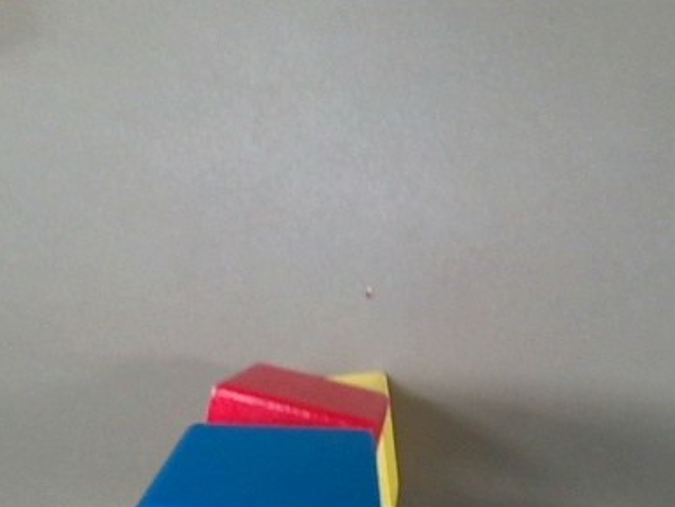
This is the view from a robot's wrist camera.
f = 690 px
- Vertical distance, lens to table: 291 millimeters
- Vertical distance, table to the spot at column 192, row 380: 0 millimeters
